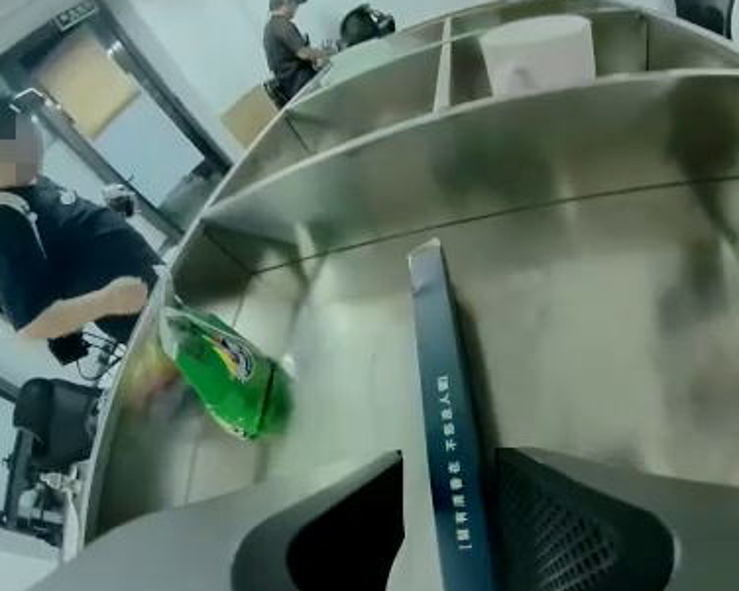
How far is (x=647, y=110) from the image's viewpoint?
102 millimetres

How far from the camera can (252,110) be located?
297.7 cm

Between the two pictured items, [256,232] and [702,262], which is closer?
[702,262]

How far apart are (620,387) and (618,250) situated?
8.3cm

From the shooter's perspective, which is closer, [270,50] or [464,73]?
[464,73]

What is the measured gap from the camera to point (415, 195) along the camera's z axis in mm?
199

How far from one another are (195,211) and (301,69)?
171.1 centimetres

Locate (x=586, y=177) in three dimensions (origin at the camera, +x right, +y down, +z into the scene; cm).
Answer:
(13.5, -7.9, 14.9)

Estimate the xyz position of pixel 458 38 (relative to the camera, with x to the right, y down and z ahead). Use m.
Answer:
(0.078, -0.279, 0.252)

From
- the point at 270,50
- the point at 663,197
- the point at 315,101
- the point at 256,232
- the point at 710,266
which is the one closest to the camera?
the point at 710,266

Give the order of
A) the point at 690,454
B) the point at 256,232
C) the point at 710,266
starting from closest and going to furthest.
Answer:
the point at 690,454 < the point at 710,266 < the point at 256,232

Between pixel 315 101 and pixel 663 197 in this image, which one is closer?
pixel 663 197

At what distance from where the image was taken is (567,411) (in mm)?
109

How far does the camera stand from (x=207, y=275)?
0.887 feet

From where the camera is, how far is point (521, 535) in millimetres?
71

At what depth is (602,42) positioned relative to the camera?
20.4 centimetres

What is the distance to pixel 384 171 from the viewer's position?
0.189 m

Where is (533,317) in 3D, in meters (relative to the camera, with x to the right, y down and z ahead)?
(0.086, 0.012, 0.141)

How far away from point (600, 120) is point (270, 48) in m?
2.564

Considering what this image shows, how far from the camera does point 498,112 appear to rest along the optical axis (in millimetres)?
137

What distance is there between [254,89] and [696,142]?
3.720m

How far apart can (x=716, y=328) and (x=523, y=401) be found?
10.8cm
